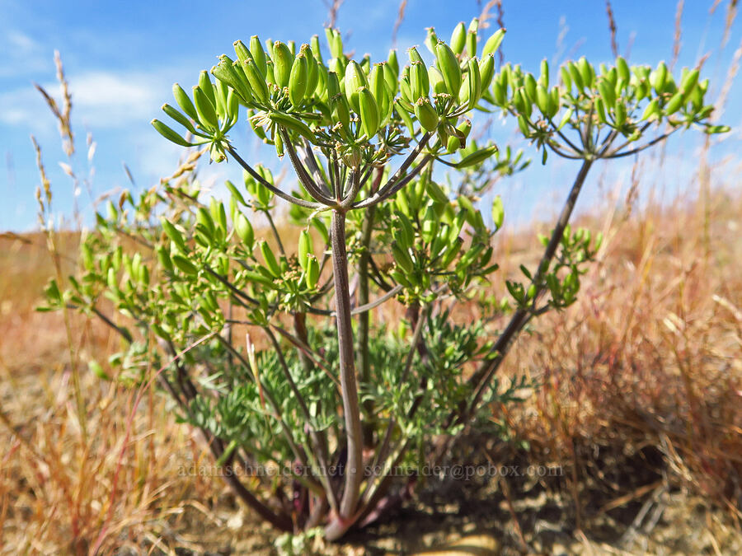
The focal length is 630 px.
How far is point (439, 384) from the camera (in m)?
0.188
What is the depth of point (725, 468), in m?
0.238
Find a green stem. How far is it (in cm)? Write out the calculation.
Pixel: (347, 380)
Edge pixels: (337, 210), (347, 529)
Size in pixels = sqrt((347 - 337)**2 + (529 - 210)**2) = 319 px
True size ~ 8.3 cm
Distance = focal length * true size / size in pixels = 630 * 8.3 / 319 = 16.4 cm
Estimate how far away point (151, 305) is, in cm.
19.5
